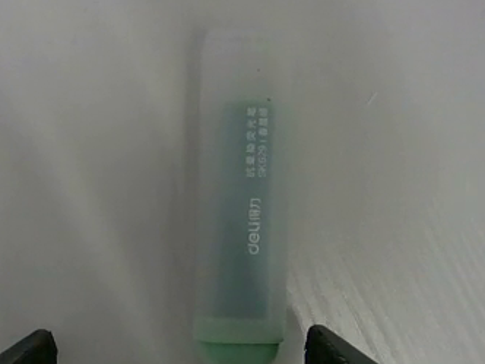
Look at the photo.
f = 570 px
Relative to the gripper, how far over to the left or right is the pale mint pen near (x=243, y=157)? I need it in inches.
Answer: right by 0.7 inches
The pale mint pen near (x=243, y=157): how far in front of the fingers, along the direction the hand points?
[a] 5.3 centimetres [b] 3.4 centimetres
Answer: b
